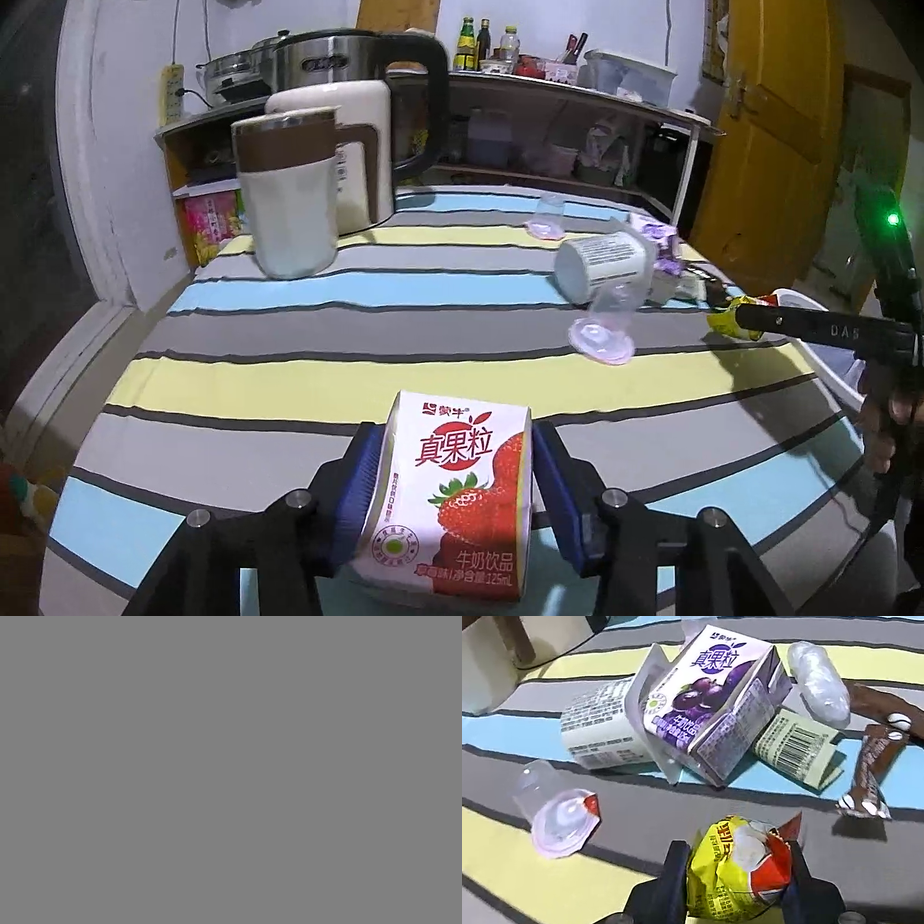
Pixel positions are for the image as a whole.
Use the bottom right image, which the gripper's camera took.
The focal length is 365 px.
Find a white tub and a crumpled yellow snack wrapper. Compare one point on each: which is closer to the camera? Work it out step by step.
White tub: at (600, 732), depth: about 18.7 cm
Crumpled yellow snack wrapper: at (734, 880), depth: about 10.1 cm
Depths: 10.1 < 18.7
Closer to the camera: crumpled yellow snack wrapper
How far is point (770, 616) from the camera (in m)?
0.33
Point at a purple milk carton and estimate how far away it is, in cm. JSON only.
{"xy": [716, 708], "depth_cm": 17.0}
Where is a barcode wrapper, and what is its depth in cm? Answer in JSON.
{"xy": [796, 747], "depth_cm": 18.1}
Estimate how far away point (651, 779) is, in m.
0.21
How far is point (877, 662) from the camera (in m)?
0.24
